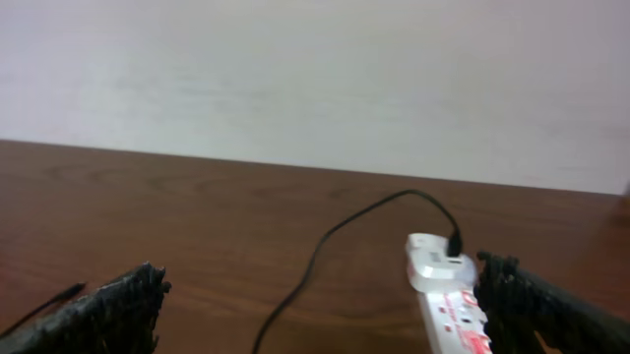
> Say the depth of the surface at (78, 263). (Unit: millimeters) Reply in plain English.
The distance between the lens and the surface at (78, 263) is 408 millimeters.
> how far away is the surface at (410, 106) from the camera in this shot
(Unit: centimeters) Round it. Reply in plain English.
The range from the camera to the surface at (410, 106) is 57 centimeters.
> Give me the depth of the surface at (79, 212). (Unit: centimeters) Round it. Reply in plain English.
The surface at (79, 212) is at a depth of 50 centimeters.
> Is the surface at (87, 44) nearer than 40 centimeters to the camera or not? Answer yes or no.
no
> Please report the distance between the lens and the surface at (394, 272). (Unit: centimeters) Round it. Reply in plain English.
Along the camera's viewing axis, the surface at (394, 272) is 41 centimeters out.
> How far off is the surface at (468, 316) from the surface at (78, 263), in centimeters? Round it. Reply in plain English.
The Euclidean distance from the surface at (78, 263) to the surface at (468, 316) measures 47 centimeters.
